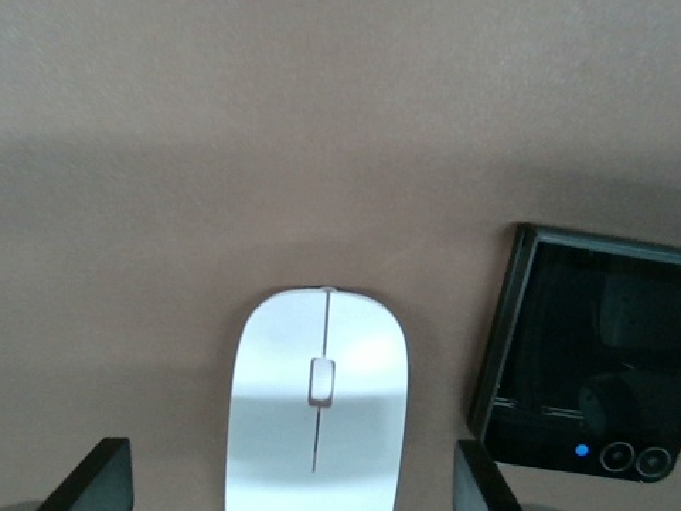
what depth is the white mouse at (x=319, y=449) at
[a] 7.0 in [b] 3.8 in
a
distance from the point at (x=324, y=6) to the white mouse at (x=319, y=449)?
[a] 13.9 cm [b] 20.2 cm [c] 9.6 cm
a
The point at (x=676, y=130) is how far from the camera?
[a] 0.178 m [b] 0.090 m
a
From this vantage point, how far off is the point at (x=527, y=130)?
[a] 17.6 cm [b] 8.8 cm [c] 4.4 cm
a
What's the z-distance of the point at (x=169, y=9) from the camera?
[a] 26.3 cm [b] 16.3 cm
b
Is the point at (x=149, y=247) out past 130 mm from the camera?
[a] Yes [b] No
a
